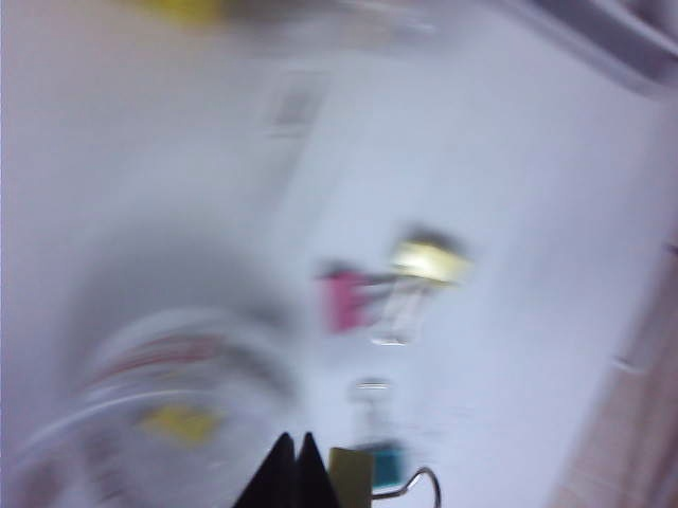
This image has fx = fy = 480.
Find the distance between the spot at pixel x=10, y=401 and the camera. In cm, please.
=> 20.3 centimeters.
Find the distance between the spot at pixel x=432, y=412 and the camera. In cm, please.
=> 23.0 centimeters.
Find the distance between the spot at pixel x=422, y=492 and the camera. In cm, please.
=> 23.6 centimeters.
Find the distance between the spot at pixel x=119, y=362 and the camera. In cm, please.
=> 20.7 centimeters.
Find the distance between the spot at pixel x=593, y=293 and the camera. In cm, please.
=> 23.4 centimeters.
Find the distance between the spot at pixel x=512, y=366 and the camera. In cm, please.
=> 23.3 centimeters.
